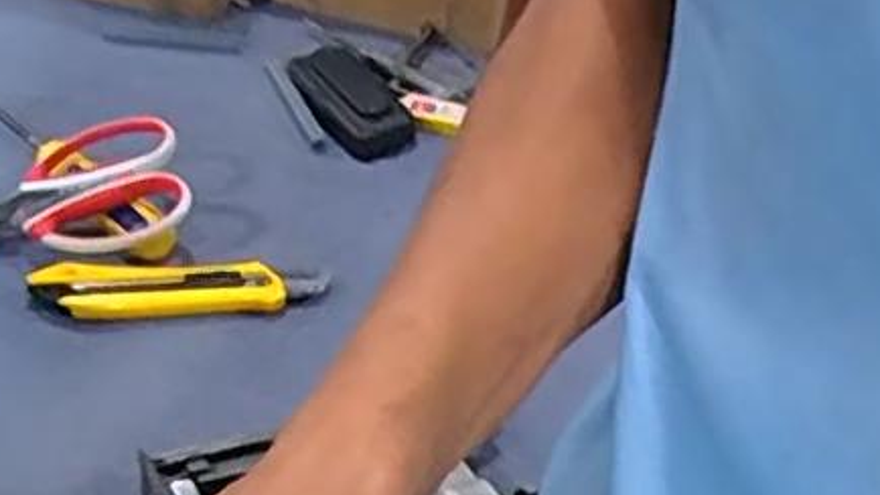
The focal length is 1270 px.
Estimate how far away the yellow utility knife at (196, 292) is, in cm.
71.4
